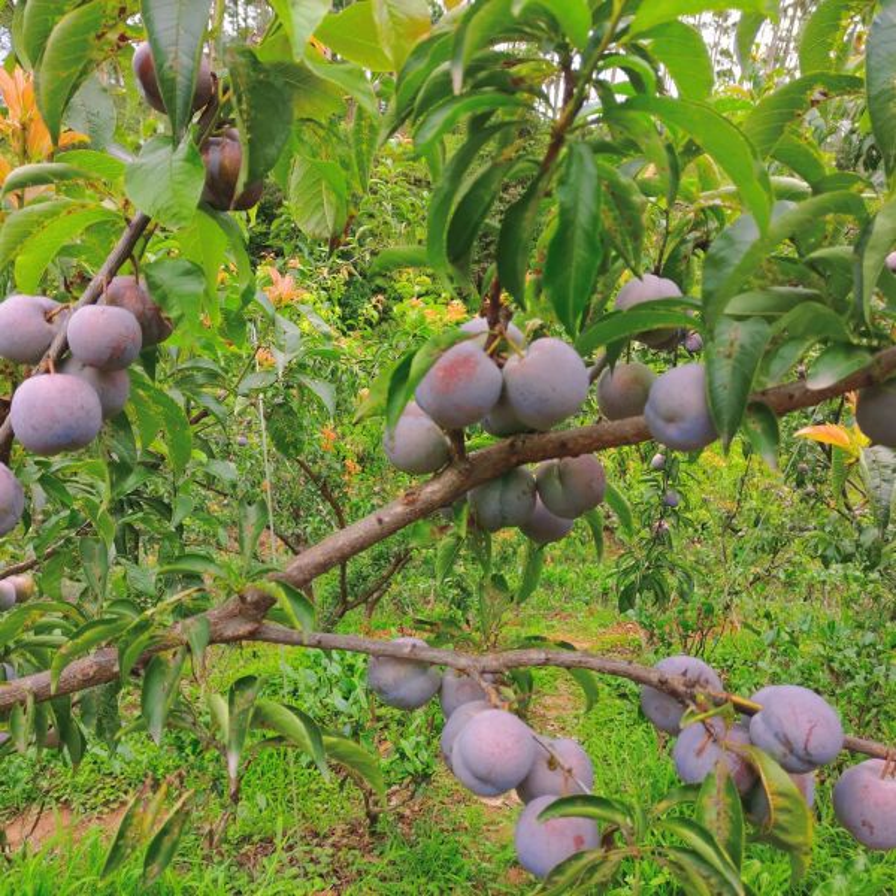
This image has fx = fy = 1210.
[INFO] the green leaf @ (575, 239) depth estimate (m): 0.57
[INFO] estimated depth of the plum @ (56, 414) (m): 0.64
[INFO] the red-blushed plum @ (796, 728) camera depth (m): 0.62
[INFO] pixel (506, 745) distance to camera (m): 0.64
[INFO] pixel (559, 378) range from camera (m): 0.63
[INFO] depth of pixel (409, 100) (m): 0.58
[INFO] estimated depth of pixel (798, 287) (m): 0.63
